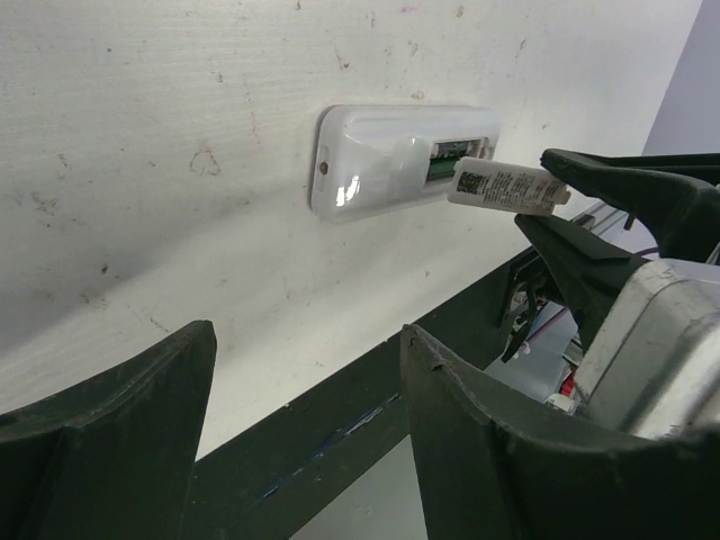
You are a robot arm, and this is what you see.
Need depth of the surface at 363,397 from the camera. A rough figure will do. 0.34 m
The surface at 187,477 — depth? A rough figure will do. 0.12 m
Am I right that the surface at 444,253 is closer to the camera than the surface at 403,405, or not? yes
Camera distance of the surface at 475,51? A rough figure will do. 0.27 m
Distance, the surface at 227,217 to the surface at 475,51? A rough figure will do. 0.17 m
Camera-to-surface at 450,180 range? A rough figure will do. 0.26 m
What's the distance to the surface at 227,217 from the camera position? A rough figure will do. 0.18 m
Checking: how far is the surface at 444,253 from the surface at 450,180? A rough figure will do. 0.08 m
